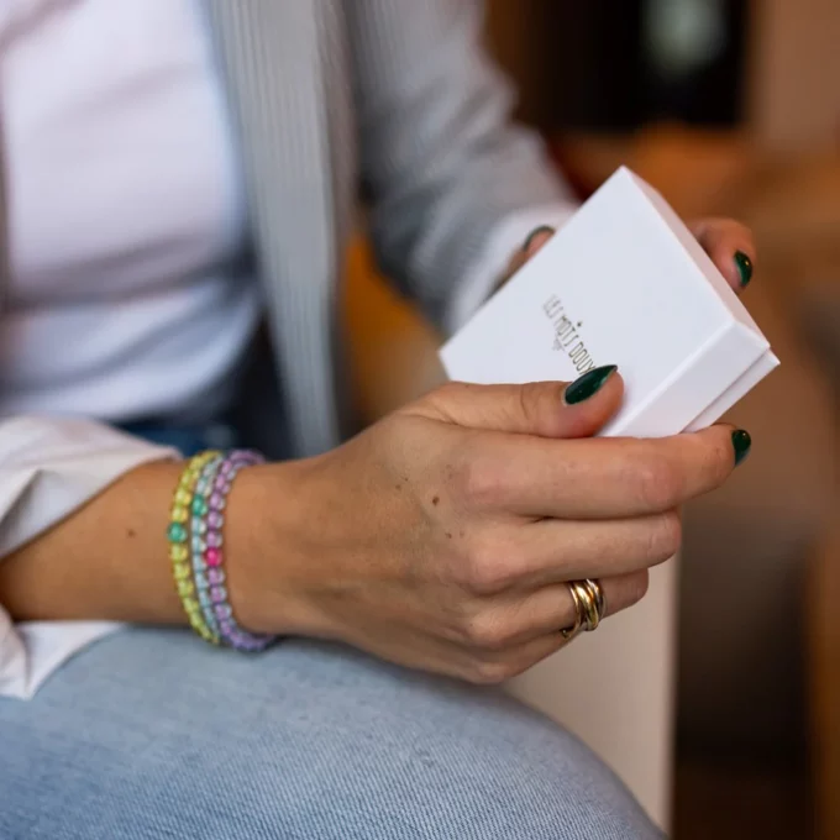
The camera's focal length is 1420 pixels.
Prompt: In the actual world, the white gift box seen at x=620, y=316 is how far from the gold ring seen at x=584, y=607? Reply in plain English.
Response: It comes to 9.4 cm.

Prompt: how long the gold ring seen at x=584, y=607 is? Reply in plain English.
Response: Around 2.0 cm long.

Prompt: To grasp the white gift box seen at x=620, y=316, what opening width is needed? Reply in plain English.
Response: My estimate is 9.1 cm.

